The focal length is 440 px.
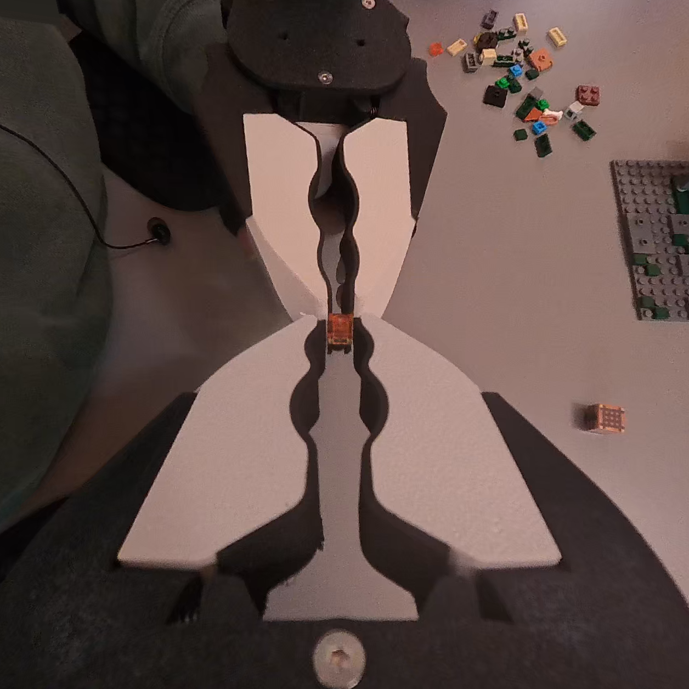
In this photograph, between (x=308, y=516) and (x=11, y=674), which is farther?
(x=308, y=516)

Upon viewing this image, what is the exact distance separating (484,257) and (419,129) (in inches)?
6.22

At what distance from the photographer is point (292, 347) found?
0.361 feet

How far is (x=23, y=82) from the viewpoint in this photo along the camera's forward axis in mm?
223

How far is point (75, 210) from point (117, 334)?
0.275 ft

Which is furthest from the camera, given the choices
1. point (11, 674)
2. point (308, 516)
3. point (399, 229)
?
point (399, 229)

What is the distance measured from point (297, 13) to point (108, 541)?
0.626 feet

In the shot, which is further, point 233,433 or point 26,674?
point 233,433

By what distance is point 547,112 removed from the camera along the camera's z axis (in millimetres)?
350

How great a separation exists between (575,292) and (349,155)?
0.714 ft

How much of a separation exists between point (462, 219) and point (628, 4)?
0.871 feet

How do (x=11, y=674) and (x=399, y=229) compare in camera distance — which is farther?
(x=399, y=229)

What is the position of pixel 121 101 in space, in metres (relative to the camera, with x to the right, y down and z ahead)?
(-0.160, -0.174, 0.316)

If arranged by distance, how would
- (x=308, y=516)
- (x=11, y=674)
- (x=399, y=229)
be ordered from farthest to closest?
(x=399, y=229) > (x=308, y=516) > (x=11, y=674)

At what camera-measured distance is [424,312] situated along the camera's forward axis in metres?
0.304

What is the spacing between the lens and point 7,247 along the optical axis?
0.203m

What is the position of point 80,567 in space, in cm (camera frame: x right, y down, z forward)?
(-3.7, 3.2, 6.2)

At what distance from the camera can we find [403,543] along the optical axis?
0.069 metres

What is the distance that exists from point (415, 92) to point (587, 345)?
0.684ft

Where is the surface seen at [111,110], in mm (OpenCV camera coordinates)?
(-166, -166, 314)

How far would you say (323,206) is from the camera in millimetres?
227

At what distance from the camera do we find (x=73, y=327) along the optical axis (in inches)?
9.50

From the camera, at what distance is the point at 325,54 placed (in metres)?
0.171
